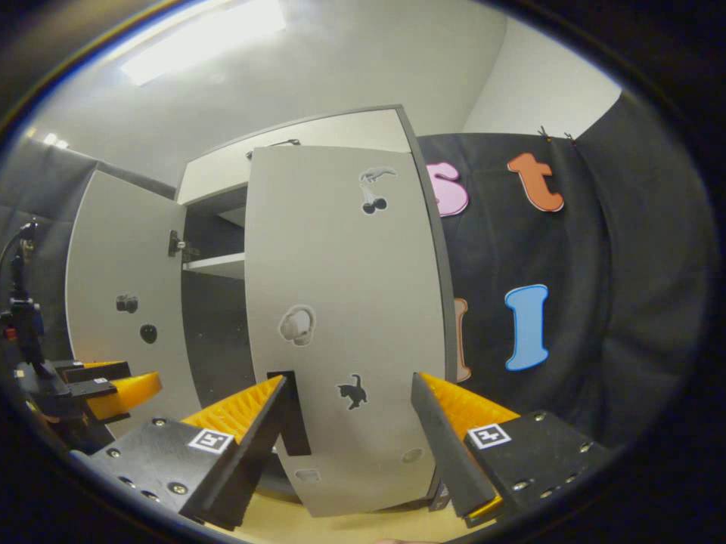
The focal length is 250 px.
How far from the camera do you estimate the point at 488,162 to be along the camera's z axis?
72.3 cm

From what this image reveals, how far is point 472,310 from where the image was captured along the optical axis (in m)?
0.650

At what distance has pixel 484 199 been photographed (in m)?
0.694

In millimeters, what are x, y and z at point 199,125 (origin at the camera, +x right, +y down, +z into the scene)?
(-842, -899, 834)

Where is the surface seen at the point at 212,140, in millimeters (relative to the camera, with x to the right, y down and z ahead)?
(-845, -872, 1008)

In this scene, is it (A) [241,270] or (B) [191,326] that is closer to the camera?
(B) [191,326]

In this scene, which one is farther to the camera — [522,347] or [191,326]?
[522,347]

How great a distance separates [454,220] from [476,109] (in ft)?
4.909

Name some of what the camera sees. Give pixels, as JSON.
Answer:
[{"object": "handle", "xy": [289, 411]}]

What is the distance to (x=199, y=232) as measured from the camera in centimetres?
48.9

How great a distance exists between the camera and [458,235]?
2.300 feet

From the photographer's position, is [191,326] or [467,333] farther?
[467,333]

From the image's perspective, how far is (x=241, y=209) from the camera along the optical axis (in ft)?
1.794

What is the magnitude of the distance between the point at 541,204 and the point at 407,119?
548 mm

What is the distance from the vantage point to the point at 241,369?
57.9cm

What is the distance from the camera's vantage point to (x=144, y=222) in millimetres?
313

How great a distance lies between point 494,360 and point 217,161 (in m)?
0.945

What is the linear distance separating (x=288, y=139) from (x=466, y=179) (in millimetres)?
599
